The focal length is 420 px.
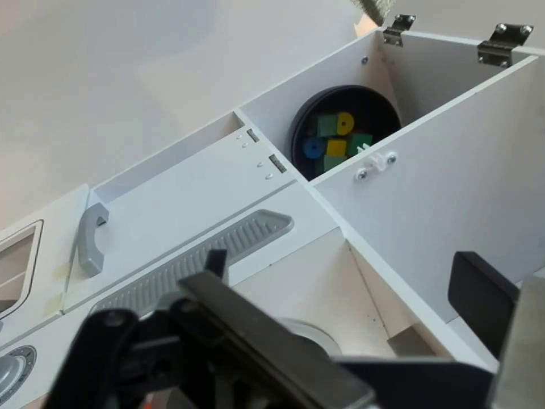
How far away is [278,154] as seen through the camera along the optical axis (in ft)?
1.401

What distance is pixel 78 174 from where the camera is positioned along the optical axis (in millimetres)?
631

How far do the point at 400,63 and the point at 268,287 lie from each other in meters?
0.450

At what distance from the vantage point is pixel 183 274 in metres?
0.320

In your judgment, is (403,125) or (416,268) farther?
(403,125)

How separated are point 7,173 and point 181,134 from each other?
262 millimetres

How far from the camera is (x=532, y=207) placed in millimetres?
481

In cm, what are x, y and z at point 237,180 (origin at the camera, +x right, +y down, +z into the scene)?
(-3.5, -2.4, 41.4)

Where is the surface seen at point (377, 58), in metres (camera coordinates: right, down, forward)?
(0.157, -0.220, 0.634)

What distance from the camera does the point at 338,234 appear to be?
0.294 meters

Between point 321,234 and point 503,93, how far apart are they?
24.1 centimetres

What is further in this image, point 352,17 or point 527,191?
point 352,17

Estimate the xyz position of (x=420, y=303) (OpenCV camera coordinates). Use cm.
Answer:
(8.2, 5.5, 23.1)

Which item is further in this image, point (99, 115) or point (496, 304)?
point (99, 115)

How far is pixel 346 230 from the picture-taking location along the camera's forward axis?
0.301 meters

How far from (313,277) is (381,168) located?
137mm

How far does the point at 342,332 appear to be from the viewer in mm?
336

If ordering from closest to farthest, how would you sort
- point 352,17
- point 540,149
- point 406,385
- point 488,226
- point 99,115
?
point 406,385, point 540,149, point 488,226, point 99,115, point 352,17

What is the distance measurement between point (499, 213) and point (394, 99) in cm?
27.0

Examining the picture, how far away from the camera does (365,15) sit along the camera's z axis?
0.652 m

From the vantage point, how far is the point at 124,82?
596 mm

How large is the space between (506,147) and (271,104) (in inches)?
12.50

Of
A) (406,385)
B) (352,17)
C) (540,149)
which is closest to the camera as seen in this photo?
(406,385)
